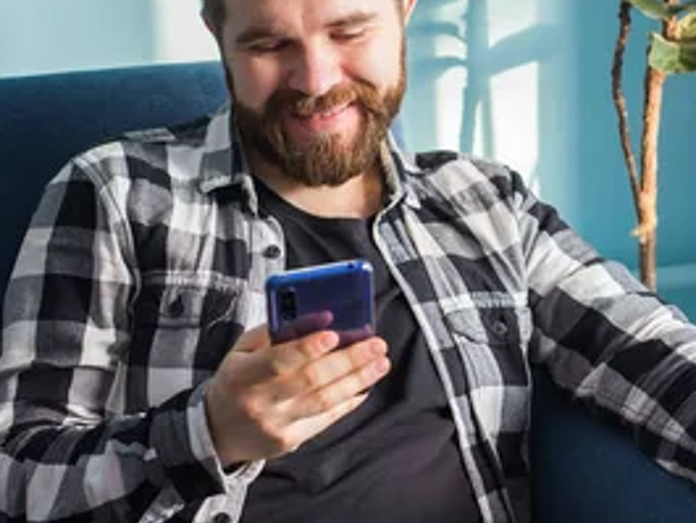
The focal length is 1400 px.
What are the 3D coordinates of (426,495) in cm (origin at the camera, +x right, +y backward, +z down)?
(7, -131, 22)

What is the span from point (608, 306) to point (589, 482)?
0.59ft

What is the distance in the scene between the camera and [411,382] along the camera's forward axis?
1.35m

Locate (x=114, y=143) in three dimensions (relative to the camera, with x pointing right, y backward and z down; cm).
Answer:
(-23, -139, -12)

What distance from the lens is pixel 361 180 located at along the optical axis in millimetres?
1464

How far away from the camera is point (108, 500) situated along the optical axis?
3.80ft

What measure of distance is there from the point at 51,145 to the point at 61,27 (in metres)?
0.29

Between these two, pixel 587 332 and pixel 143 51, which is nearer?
pixel 587 332

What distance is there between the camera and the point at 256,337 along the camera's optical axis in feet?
3.58

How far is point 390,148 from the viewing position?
1452 mm

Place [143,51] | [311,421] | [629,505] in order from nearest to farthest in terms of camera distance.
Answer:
[311,421] → [629,505] → [143,51]

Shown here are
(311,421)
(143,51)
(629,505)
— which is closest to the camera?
(311,421)

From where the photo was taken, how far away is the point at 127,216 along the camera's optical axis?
1.34 metres

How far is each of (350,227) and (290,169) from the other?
0.09 metres

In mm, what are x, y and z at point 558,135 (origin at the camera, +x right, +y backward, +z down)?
(288, -1901, -173)

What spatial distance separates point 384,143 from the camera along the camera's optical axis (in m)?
1.44

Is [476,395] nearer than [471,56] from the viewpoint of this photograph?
Yes

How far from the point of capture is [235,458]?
1.10 meters

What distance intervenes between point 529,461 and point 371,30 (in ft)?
1.55

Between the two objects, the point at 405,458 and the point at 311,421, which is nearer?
the point at 311,421

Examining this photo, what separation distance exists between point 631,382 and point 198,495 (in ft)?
1.46

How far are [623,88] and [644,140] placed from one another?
0.81ft

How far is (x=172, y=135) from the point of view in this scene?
4.67 feet
